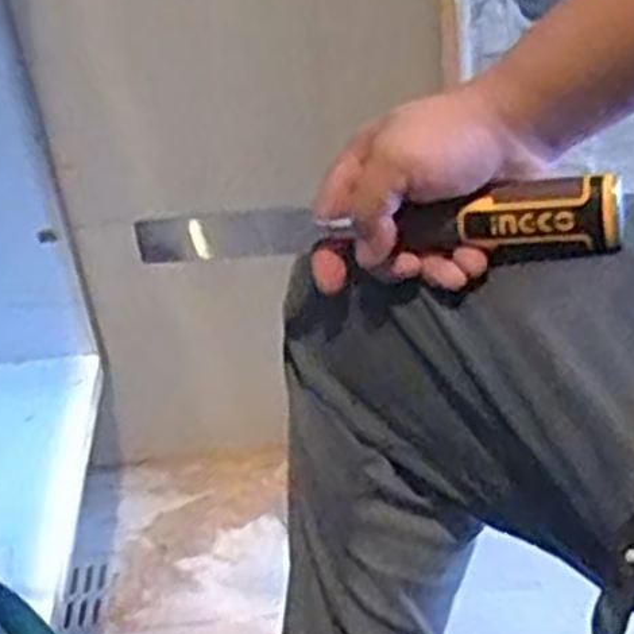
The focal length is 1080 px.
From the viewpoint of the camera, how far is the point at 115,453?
114.4 centimetres

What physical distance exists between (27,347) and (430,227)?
601 mm

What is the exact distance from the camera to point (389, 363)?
608 millimetres

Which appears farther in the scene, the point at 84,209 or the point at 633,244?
the point at 84,209

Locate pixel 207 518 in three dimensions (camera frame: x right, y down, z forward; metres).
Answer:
(-0.111, 0.205, 1.088)

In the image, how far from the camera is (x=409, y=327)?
0.590 metres

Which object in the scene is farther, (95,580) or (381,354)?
(95,580)

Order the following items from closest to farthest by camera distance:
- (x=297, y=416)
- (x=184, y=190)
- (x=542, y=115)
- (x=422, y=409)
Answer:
(x=542, y=115)
(x=422, y=409)
(x=297, y=416)
(x=184, y=190)

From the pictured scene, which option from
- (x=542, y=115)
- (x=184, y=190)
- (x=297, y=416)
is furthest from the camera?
(x=184, y=190)

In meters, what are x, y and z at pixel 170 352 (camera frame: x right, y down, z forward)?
(-0.144, 0.036, 1.071)

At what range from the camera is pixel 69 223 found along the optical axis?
0.974 metres

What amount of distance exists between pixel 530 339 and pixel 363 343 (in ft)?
0.382

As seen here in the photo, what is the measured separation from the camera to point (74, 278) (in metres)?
1.016

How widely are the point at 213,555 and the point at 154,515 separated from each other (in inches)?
3.42

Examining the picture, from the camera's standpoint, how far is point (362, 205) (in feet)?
1.832

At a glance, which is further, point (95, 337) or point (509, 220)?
point (95, 337)

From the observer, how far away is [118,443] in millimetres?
1143

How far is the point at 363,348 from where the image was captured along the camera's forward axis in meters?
0.624

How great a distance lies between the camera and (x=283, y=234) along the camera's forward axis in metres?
0.605

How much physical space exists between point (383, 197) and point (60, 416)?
53.5 centimetres

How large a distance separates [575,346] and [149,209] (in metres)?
0.510

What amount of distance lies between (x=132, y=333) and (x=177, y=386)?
0.267ft

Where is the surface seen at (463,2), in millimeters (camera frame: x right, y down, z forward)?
(104, -223, 779)
